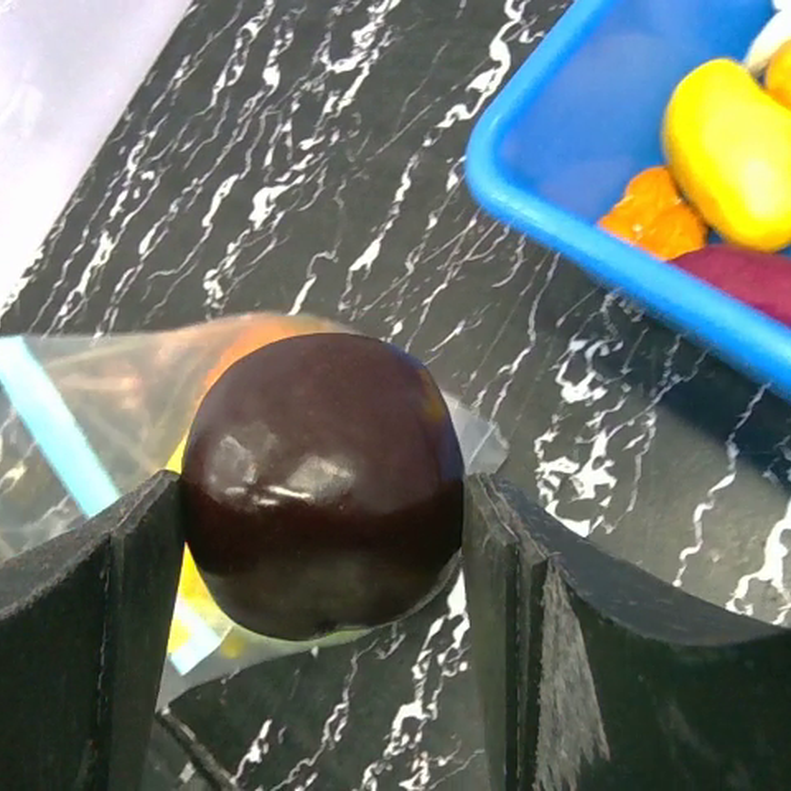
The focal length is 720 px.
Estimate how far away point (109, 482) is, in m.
0.239
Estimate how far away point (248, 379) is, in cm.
14.4
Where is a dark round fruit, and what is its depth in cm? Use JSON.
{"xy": [323, 457], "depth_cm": 13.0}
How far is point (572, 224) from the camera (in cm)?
31.5
